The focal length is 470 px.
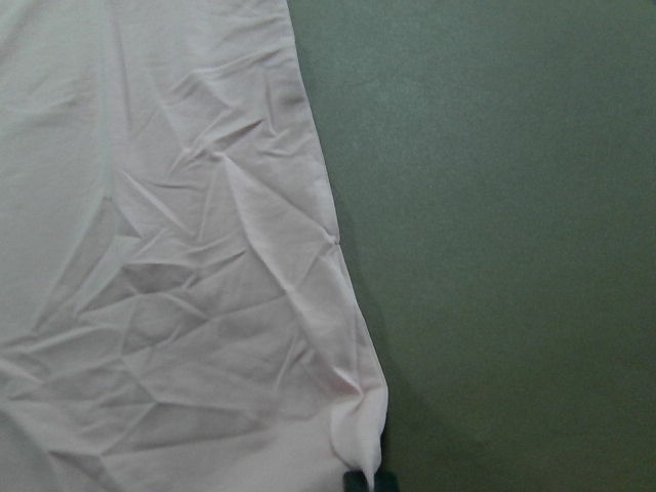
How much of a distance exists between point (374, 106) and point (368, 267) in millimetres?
87

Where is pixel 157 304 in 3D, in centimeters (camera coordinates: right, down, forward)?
(-8.1, 2.8, 22.3)

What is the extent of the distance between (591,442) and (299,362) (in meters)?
0.118

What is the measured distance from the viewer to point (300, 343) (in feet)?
0.677

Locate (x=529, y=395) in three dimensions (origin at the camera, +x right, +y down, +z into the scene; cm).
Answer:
(8.0, 6.0, 18.8)

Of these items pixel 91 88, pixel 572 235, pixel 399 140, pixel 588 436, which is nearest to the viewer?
pixel 588 436

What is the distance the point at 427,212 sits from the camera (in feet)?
0.725

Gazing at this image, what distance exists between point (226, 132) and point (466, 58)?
0.434 feet

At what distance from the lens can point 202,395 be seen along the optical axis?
20.6cm

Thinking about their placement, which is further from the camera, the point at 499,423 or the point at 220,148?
the point at 220,148

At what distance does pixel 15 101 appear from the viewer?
279 mm

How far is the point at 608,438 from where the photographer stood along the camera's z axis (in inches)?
7.07

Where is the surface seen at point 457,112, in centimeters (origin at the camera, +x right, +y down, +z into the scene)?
(6.4, -6.6, 23.8)

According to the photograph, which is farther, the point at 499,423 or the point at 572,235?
the point at 572,235

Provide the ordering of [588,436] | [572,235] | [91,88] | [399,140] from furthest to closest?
[91,88] > [399,140] > [572,235] > [588,436]

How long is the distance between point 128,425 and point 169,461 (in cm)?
2.5

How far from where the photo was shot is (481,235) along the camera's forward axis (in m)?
0.214

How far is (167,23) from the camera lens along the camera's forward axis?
0.934 ft

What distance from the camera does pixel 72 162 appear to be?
0.258m

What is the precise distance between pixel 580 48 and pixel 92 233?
26.5 centimetres

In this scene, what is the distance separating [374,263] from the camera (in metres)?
0.216

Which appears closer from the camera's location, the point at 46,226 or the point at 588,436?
the point at 588,436
